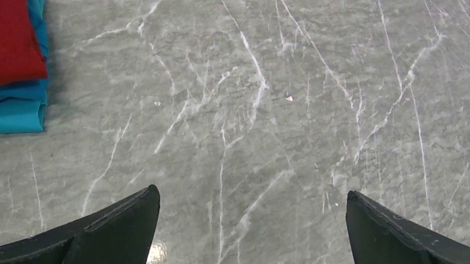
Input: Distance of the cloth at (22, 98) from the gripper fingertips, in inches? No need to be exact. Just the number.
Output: 12
